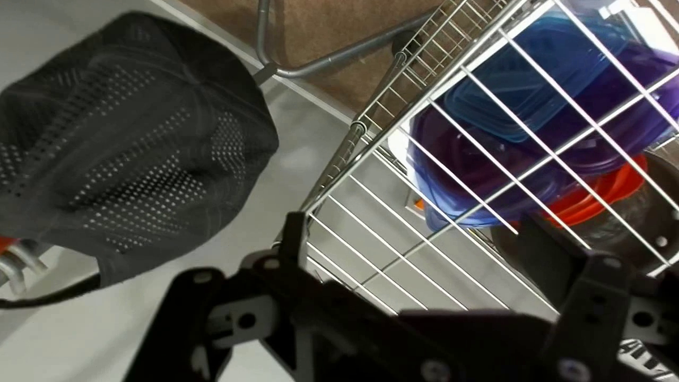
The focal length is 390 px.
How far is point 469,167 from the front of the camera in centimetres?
47.8

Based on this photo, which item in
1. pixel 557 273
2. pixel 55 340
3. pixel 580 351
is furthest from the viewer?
pixel 55 340

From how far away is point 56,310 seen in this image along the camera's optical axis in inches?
21.06

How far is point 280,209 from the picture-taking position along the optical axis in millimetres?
856

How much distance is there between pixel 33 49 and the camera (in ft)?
2.642

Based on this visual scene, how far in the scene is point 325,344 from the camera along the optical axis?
0.311 feet

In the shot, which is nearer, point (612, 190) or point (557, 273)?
point (557, 273)

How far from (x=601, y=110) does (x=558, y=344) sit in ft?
1.275

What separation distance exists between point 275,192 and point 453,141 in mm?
494

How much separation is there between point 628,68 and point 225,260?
0.643m

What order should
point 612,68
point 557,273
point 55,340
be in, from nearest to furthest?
point 557,273, point 612,68, point 55,340

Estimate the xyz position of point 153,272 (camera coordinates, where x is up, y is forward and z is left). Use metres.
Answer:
(-0.132, 0.634, 0.308)

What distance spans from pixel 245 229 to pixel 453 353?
729mm

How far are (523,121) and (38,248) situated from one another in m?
0.561

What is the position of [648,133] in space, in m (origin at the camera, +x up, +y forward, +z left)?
(0.058, 0.388, -0.305)

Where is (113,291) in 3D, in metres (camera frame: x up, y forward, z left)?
(-0.150, 0.588, 0.345)

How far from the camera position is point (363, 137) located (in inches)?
23.36

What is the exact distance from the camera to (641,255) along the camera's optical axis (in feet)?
1.954

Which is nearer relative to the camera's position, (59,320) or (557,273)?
(557,273)

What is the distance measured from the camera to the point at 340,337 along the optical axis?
3.23 inches

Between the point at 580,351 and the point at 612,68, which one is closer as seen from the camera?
the point at 580,351

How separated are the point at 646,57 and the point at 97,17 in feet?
3.698

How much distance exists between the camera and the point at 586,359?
0.071m
